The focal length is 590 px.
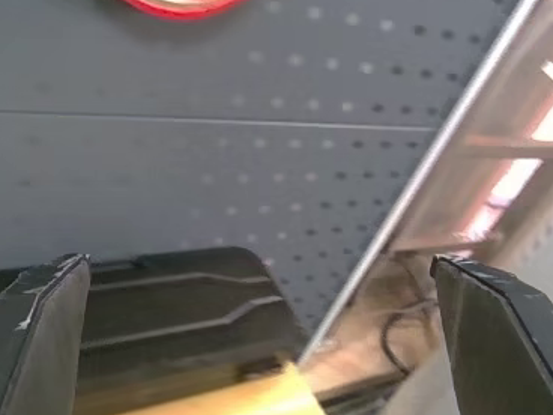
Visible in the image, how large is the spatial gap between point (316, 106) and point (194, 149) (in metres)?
0.08

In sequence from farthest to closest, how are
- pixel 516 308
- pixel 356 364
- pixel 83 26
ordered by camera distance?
pixel 356 364
pixel 83 26
pixel 516 308

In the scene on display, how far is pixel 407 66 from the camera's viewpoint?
364mm

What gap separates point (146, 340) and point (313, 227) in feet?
0.54

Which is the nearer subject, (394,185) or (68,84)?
(68,84)

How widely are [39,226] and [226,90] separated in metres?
0.12

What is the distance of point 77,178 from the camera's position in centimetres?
28.5

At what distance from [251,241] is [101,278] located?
0.11 meters

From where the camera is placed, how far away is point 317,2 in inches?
11.72

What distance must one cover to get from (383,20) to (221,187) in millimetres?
125

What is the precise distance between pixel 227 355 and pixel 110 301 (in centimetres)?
6.8

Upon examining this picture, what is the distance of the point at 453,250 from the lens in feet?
4.27

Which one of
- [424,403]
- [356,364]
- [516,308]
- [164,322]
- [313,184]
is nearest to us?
[516,308]

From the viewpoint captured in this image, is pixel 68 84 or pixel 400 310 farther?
pixel 400 310

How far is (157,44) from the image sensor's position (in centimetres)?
26.3

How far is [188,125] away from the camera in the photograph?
30.2 centimetres

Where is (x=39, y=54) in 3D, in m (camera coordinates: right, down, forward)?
(-0.096, -0.062, 0.237)

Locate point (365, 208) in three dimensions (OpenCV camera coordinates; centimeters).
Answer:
(6.4, 0.1, 44.1)

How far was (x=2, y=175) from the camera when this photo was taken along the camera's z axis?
0.857 feet

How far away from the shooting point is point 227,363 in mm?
313

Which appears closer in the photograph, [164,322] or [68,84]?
[68,84]

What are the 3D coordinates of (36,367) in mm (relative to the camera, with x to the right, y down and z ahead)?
(-36, 24, 87)

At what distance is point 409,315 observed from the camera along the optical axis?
126.2 centimetres
